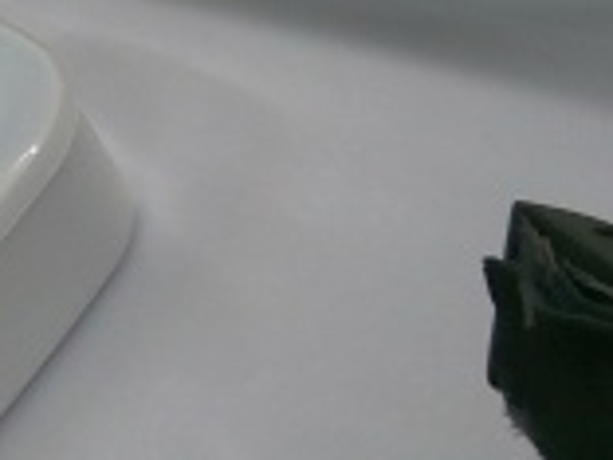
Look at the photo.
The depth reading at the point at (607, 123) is 23 cm.
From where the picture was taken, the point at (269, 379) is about 22 cm away.
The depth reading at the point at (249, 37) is 27 cm.
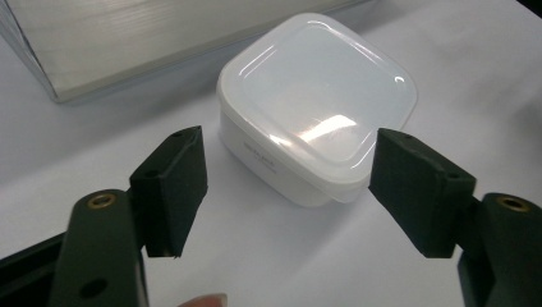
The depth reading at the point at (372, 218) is 22 cm.
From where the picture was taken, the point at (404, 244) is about 21 cm away.
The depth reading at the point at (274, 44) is 19 cm.
